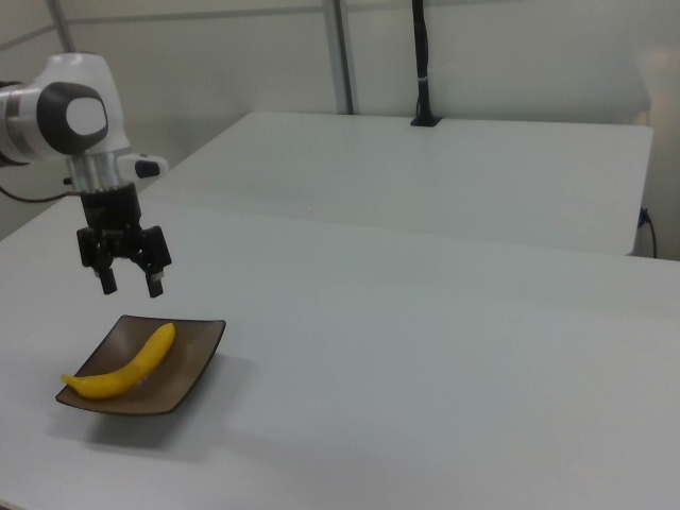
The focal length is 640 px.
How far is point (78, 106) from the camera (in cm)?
78.7
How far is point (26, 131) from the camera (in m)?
0.763
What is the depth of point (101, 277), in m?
0.975
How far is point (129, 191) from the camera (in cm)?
90.9
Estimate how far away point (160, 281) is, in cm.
94.2
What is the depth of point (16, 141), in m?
0.773
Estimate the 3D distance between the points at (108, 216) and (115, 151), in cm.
9.0
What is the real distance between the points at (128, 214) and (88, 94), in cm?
17.5
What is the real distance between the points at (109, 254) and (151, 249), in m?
0.085
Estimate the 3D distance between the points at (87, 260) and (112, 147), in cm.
19.8
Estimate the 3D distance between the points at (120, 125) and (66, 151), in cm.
12.0
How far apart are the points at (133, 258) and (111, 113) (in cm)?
20.4
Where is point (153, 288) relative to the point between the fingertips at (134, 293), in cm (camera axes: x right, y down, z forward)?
3.8, -1.0, -3.3
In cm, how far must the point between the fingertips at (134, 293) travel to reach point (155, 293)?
5.1
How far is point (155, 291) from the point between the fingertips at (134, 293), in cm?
5.3
